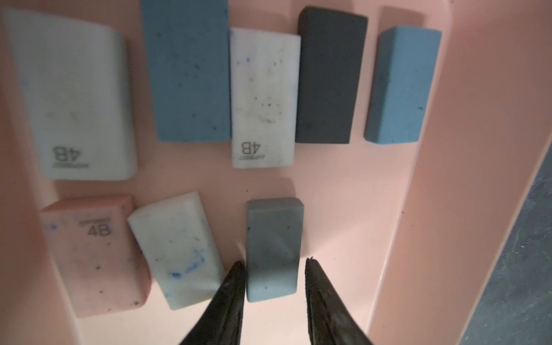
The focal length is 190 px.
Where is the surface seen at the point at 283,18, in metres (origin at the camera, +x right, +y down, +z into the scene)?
(0.003, -0.048, 0.068)

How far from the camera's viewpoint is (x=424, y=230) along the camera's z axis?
99 millimetres

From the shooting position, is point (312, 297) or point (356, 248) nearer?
point (312, 297)

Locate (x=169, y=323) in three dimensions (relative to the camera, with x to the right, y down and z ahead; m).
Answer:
(-0.050, 0.071, 0.092)

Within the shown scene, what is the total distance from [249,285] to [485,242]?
0.099m

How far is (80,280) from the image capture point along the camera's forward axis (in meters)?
0.073

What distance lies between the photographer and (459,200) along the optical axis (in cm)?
8.6

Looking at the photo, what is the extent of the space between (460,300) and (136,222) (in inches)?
5.54

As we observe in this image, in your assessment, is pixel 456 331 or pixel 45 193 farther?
pixel 456 331

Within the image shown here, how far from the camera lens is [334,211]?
9.6cm

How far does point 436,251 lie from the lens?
0.095 metres

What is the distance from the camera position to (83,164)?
0.060 meters

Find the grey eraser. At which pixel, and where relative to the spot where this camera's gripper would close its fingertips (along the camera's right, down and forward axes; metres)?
[273, 235], offset (-0.001, -0.023, -0.016)

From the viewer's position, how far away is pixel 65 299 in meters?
0.077

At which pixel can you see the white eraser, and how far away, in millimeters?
(176, 247), 76 millimeters

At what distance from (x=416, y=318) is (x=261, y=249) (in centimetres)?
9.8

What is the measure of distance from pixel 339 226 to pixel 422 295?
56 mm

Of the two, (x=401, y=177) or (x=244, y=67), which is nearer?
(x=244, y=67)

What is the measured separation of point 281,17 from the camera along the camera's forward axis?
0.068 meters
